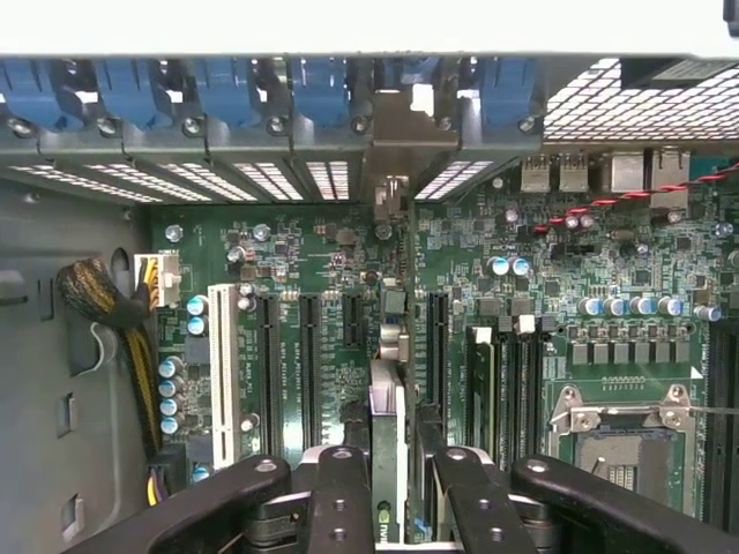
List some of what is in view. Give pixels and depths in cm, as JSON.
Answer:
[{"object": "empty processor socket", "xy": [629, 433], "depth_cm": 22.8}, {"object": "perforated slot covers", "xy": [260, 178], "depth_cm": 14.9}, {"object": "gpu", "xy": [389, 428], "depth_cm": 13.9}]

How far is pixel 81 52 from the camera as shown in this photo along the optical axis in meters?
0.069

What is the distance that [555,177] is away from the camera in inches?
8.23

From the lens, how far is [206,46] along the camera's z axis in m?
0.069

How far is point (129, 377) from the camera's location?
0.208m

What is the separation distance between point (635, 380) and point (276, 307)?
0.184 metres

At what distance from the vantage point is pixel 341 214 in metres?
0.221

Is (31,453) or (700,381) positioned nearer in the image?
(31,453)

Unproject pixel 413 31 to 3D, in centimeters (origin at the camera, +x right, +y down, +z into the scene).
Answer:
(0.7, -3.9, 7.0)

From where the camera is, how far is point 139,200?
0.191 metres

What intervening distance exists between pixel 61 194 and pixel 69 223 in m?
0.011

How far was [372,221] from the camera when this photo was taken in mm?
221

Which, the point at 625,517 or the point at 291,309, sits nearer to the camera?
the point at 625,517

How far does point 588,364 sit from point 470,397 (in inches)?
2.43

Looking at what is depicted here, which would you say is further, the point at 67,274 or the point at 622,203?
the point at 622,203

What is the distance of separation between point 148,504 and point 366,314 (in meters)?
0.142

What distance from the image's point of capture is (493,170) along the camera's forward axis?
0.140 metres

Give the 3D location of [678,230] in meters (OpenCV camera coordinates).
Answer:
(0.156, -0.026, 0.226)
